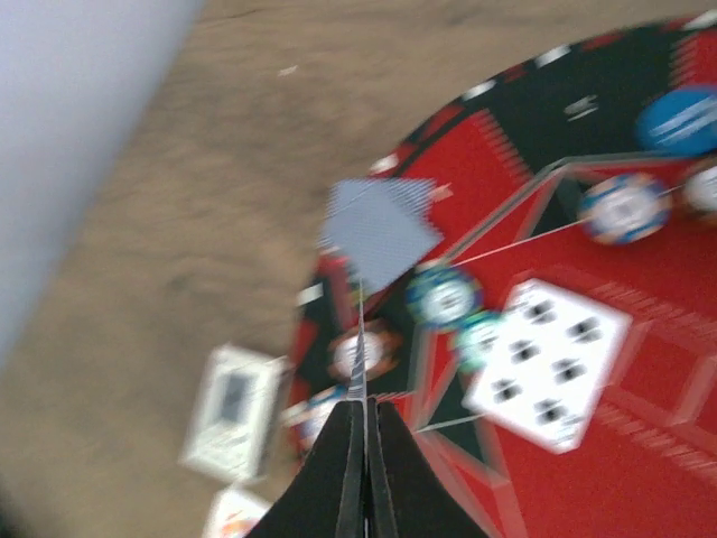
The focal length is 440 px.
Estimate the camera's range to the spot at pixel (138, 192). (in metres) 0.520m
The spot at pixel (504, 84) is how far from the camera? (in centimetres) 34.3cm
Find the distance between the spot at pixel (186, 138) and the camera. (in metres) 0.510m
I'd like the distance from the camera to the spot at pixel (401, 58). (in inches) 15.7in
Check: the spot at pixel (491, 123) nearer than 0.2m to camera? no
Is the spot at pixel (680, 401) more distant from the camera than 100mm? yes
